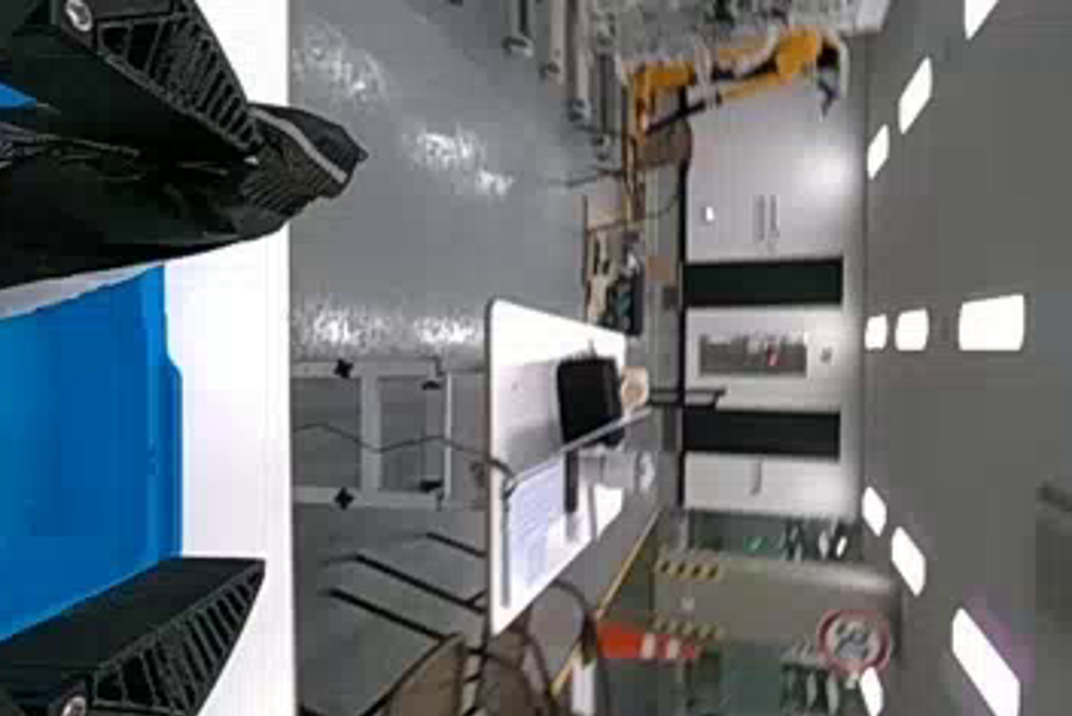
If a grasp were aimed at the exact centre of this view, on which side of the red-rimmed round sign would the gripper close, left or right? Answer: left
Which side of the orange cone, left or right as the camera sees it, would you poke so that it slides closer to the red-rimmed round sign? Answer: left
